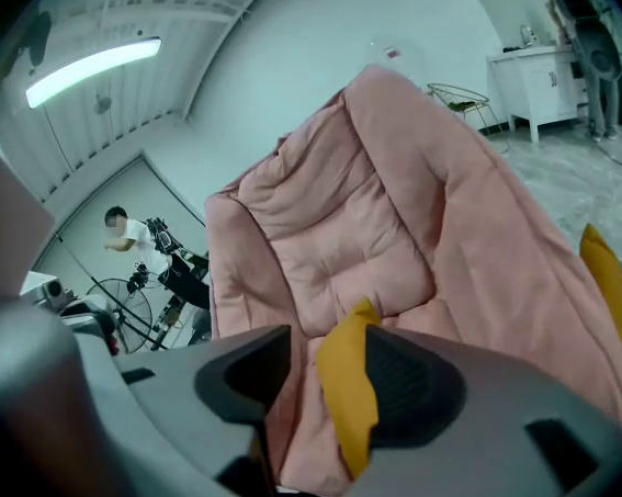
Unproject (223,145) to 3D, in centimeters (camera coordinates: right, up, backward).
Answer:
(-150.9, 170.8, -234.4)

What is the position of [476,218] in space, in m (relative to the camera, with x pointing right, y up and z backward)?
(0.199, 0.035, -0.141)

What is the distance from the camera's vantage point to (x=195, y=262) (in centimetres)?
132.0

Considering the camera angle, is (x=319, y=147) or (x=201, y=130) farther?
(x=201, y=130)

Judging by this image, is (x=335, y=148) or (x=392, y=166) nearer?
(x=392, y=166)

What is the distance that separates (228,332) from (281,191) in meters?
0.36

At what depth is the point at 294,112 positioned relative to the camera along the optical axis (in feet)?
5.38

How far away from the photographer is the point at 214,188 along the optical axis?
2503 millimetres

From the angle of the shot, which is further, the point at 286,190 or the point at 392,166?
the point at 286,190

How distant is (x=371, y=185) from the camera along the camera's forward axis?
0.32 metres

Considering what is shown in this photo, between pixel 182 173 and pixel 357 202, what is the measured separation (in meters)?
2.98

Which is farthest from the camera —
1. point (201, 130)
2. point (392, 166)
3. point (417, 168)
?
point (201, 130)

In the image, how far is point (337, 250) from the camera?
0.39 meters

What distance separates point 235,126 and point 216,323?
9.050 feet

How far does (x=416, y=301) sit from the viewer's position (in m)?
0.29

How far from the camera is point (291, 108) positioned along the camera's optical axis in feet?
5.28

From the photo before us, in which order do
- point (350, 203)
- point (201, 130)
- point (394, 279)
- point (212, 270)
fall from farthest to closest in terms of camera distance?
point (201, 130), point (212, 270), point (350, 203), point (394, 279)

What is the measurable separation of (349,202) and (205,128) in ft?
10.70

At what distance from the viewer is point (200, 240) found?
7.961 feet

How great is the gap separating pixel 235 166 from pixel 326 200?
2922 millimetres

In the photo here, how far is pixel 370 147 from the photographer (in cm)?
29.1

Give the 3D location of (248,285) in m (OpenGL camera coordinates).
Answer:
(-0.160, -0.095, -0.406)

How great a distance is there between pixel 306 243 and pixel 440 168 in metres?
0.33
